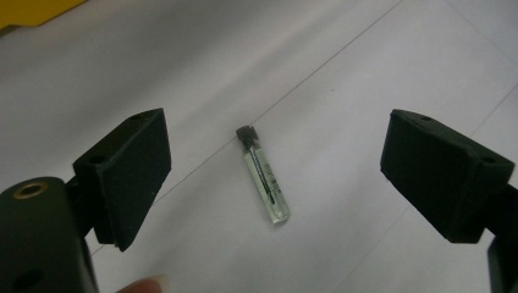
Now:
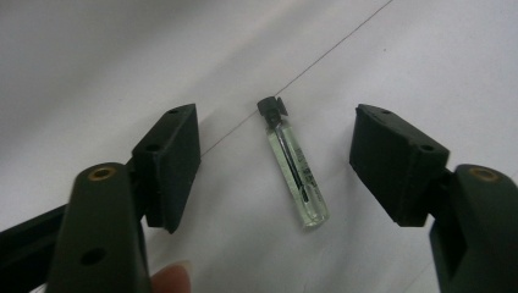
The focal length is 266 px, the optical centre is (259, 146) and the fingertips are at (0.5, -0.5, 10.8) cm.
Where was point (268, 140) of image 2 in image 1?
[244, 159]
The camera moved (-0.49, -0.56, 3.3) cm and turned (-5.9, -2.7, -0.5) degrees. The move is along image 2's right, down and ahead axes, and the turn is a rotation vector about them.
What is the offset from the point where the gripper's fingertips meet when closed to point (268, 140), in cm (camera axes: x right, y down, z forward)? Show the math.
In image 1: (244, 159)
Lens distortion: small
With the camera's turn undone = (244, 159) rotated by (5.9, 2.7, 0.5) degrees = (257, 132)
Parallax in x = 257 − 268 = -11 px
Pixels from centre = 257 − 259 = -2 px
Depth = (focal length × move right − pixels from centre × move ahead) / parallax = (266 × (-0.49) − (-2) × 3.3) / (-11) = (-130.34 − (-6.6)) / (-11) = -123.74 / (-11) = 11.2 cm
Right of the camera = (x − centre x) × depth / focal length = (268 − 259) × 11.2 / 266 = 0.4 cm
Down from the camera = (y − centre y) × depth / focal length = (140 − 146) × 11.2 / 266 = -0.3 cm
Offset = (right, down, depth) − fingertips = (0.4, -0.3, 11.2) − (0.5, -0.5, 10.8) = (-0.1, 0.2, 0.4) cm
Would the fingertips close on that exact spot? yes
